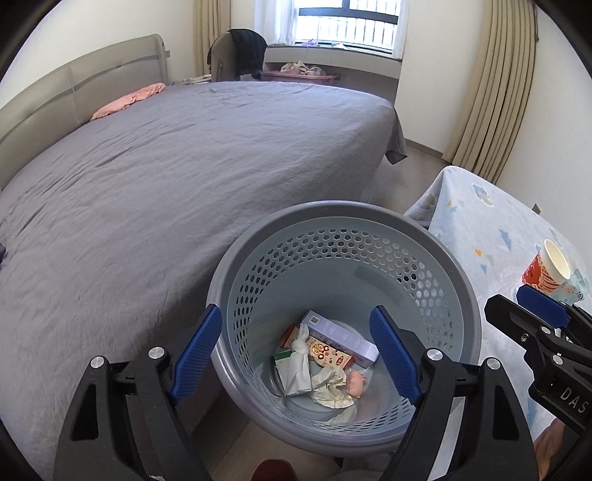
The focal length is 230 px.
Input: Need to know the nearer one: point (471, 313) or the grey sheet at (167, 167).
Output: Point (471, 313).
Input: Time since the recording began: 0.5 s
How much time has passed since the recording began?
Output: 0.5 s
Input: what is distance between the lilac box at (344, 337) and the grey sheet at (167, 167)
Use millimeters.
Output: Approx. 411 millimetres.
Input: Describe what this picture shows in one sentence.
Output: A black gripper with blue pads is held over a grey perforated bin containing small boxes and crumpled waste, in a bedroom with a large grey bed and a curtained window.
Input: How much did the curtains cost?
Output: Can't tell from the photo.
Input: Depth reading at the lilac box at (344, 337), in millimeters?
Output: Approx. 369 millimetres.
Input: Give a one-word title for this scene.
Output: Bedroom
